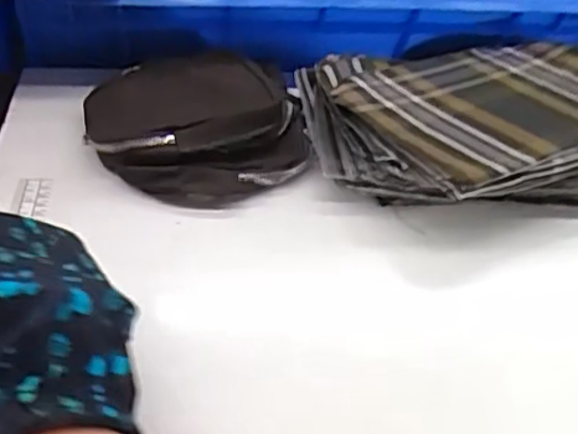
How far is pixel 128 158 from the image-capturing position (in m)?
0.478

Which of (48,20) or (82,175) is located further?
(48,20)

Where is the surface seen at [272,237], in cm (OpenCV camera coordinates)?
(-1.2, 1.4, 48.4)

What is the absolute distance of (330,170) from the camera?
506 millimetres

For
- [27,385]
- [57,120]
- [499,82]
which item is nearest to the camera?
[27,385]

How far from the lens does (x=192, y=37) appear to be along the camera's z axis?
0.603m

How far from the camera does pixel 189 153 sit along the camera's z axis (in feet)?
1.568

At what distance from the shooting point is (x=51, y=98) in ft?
1.826

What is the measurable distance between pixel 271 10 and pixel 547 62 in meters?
0.239

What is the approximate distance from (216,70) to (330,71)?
9.0 centimetres

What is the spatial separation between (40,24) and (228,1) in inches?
6.12

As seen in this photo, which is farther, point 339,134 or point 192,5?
point 192,5

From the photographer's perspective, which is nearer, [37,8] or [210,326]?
[210,326]

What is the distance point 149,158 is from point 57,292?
24.6cm

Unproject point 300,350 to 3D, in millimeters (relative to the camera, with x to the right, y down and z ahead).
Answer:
(7, 87, 471)

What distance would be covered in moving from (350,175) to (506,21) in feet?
0.882

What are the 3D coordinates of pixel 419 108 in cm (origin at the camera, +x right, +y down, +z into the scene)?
(9.4, -7.9, 53.5)

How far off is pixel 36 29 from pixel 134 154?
0.592ft

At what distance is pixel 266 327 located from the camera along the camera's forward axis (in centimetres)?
47.1

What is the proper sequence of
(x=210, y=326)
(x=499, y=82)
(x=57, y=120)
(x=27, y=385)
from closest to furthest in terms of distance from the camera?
(x=27, y=385) → (x=210, y=326) → (x=57, y=120) → (x=499, y=82)

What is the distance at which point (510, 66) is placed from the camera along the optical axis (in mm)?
625

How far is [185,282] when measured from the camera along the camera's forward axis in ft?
1.518

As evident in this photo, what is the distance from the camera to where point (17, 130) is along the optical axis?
520 mm
